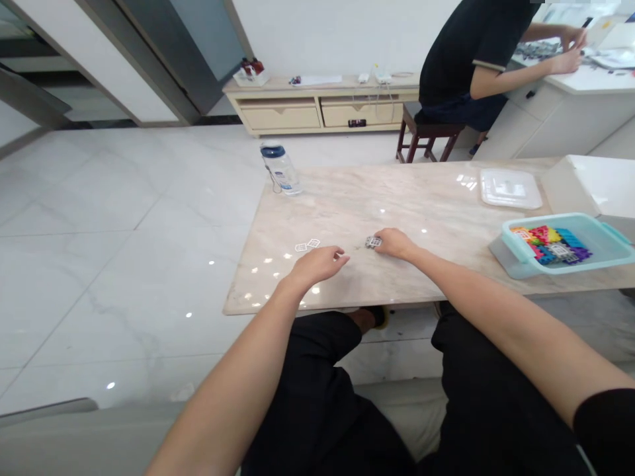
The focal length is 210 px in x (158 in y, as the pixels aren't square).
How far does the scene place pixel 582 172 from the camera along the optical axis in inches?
17.84

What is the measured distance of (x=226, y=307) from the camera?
22.15 inches

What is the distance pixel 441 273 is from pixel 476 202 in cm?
50.5

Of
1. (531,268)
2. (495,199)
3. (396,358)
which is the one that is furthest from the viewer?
(396,358)

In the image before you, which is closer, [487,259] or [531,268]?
[531,268]

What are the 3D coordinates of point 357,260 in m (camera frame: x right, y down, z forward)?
(0.110, 0.081, 0.565)

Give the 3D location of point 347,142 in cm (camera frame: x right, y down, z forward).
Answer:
(26.5, -111.3, 180.9)

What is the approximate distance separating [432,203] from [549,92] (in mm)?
708

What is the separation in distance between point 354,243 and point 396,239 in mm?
164

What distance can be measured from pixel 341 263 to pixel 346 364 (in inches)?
25.88

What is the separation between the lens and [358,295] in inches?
19.95

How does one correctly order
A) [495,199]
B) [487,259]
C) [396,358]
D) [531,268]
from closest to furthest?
[531,268]
[487,259]
[495,199]
[396,358]

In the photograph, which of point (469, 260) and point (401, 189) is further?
point (401, 189)

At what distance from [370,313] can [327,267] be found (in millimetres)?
385

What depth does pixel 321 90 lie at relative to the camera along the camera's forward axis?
1451 mm

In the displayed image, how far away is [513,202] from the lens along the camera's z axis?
569 mm

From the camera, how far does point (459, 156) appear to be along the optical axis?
1.350 m

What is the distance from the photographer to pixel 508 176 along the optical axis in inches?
25.41

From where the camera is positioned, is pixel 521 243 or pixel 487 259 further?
pixel 487 259

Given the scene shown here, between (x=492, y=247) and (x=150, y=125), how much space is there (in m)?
2.828

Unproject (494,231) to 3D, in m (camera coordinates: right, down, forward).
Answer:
(0.527, -0.023, 0.529)

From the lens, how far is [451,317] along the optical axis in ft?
0.974

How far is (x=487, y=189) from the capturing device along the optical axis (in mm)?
623
